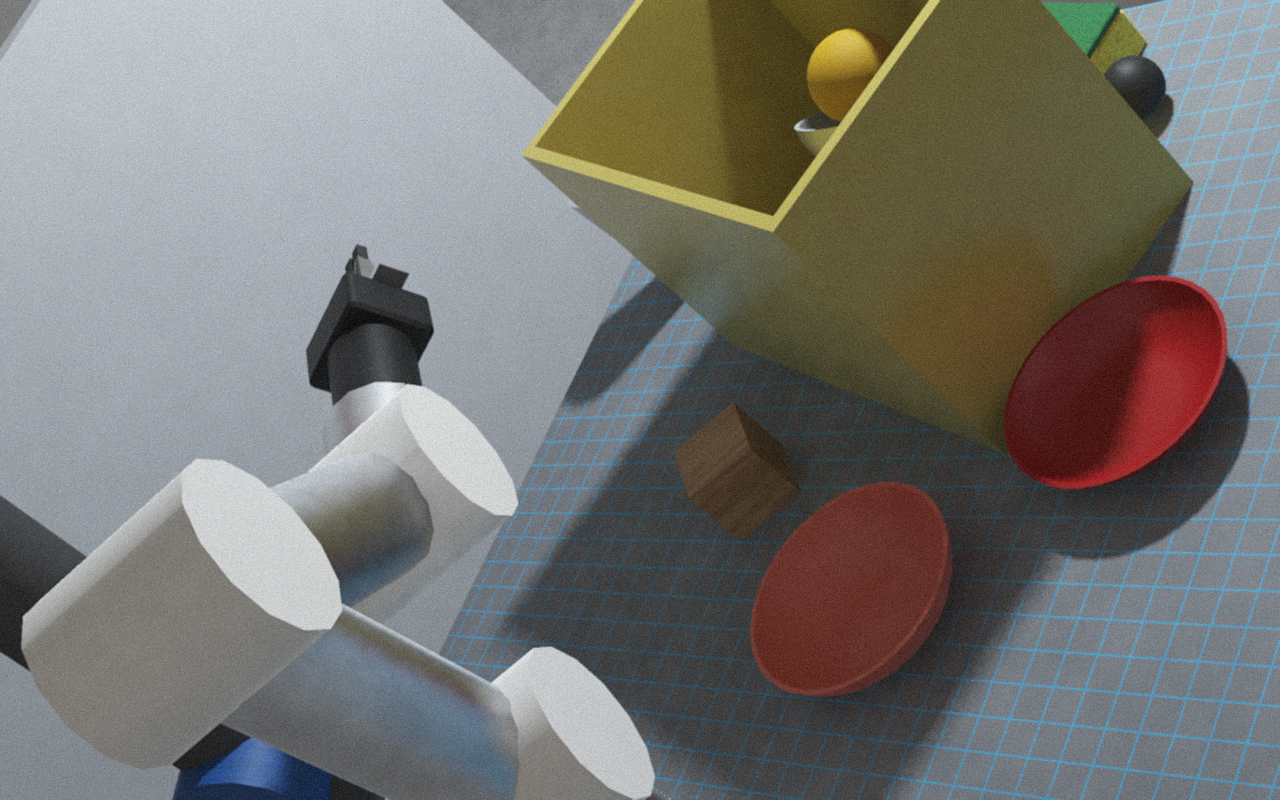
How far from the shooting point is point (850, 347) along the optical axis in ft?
4.064

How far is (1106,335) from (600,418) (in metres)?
0.449

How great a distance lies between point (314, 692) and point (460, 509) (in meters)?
0.217

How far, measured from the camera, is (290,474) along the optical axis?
1653 millimetres

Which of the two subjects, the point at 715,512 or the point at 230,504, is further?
the point at 715,512

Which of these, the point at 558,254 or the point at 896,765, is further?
the point at 558,254

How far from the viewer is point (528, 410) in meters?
1.809

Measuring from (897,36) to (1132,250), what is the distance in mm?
209

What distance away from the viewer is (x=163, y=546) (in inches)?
33.74

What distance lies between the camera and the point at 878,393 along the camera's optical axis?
4.280ft

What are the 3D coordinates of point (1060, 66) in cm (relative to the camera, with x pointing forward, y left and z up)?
(117.9, -23.6, 18.7)

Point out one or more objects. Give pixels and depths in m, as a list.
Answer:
- bowl (852, 591): 1.241 m

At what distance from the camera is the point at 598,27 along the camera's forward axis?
3.477m

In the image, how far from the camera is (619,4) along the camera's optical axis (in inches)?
136.70

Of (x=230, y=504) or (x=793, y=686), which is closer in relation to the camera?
(x=230, y=504)

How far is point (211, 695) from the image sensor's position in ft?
2.872

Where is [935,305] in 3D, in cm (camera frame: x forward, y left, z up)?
(117.4, -16.5, 5.3)

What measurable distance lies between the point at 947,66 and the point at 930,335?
0.491ft
